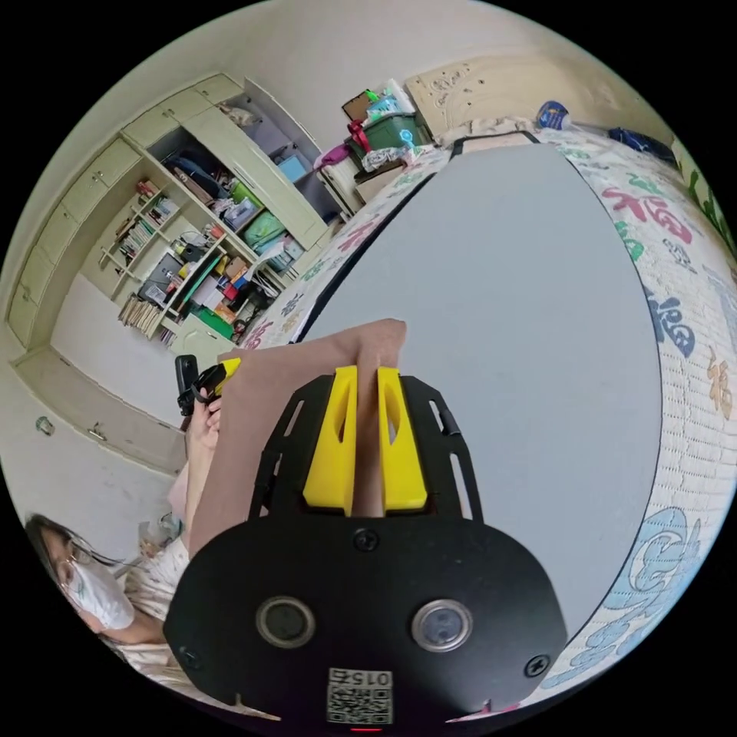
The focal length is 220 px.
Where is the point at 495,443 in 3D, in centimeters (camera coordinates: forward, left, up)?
(17.5, -11.8, -6.4)

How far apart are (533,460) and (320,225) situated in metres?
3.654

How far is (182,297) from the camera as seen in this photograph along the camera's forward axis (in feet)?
6.853

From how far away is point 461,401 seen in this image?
0.712ft

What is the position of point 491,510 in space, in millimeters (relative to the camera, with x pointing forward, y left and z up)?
(146, -106, -117)

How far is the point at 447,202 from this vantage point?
0.500 meters

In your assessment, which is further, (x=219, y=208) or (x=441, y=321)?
(x=219, y=208)

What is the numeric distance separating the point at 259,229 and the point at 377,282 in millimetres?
2983

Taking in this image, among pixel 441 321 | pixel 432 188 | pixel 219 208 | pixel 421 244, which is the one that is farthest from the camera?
pixel 219 208

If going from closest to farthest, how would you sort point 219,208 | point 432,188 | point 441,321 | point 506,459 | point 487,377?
point 506,459
point 487,377
point 441,321
point 432,188
point 219,208

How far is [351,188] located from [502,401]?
2.907m

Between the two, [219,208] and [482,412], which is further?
[219,208]

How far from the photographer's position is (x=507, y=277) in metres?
0.266

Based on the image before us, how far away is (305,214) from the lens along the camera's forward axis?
2585 millimetres

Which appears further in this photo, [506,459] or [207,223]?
[207,223]

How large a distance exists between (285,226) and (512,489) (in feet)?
11.193

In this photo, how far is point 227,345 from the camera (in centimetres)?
249.6

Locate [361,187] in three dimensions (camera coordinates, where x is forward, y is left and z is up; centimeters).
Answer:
(174.3, 7.3, 191.7)

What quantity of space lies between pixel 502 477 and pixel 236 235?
3.228 meters

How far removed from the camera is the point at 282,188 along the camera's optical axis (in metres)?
2.214

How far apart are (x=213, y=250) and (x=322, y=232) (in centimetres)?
162.5

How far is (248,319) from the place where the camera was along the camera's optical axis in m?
3.138

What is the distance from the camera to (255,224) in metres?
2.278
